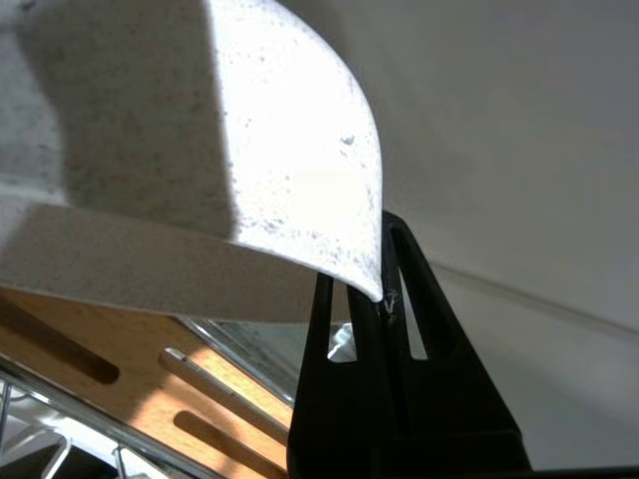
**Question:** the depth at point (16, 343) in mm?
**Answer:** 151 millimeters

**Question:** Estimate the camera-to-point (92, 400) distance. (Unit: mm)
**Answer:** 168 millimeters

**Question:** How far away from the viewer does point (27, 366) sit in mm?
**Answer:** 154 millimeters

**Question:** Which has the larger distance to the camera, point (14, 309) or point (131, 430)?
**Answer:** point (131, 430)

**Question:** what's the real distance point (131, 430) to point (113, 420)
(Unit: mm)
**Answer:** 10 millimeters

